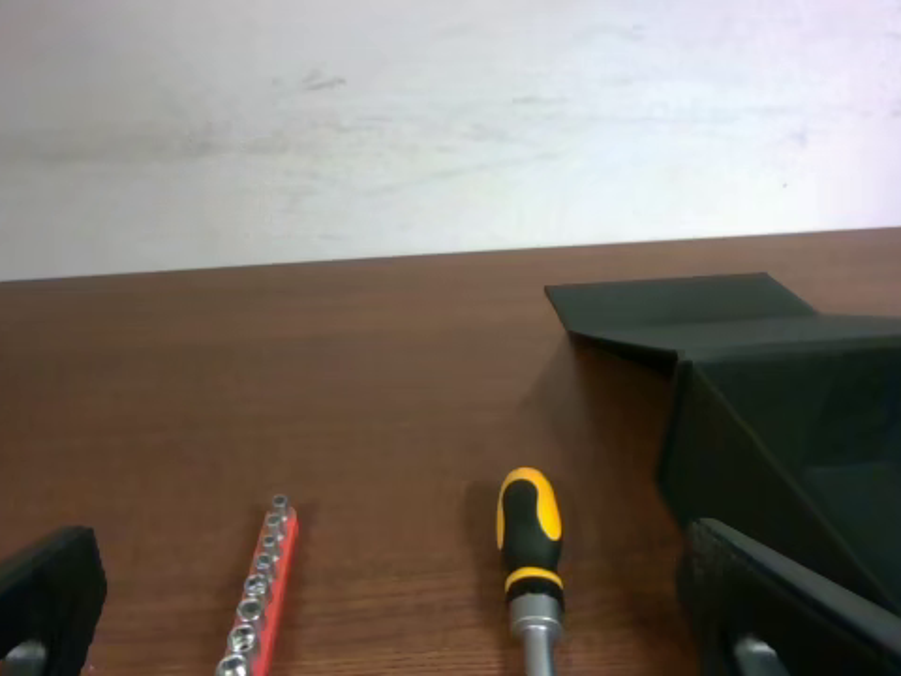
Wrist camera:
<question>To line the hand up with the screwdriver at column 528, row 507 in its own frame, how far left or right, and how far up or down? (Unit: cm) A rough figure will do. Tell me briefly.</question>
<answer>Move 6 centimetres to the right and 13 centimetres down.</answer>
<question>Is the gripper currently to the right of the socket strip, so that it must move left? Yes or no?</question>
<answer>yes</answer>
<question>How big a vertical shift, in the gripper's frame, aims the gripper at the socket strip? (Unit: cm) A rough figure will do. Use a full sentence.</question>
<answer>The up/down move of the end effector in its own frame that lines it up with the socket strip is 15 centimetres down.</answer>
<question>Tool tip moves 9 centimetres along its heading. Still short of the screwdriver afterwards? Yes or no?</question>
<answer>yes</answer>
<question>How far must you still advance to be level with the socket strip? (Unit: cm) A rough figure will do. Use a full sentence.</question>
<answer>The gripper's remaining advance to be level with the socket strip is 10 centimetres.</answer>
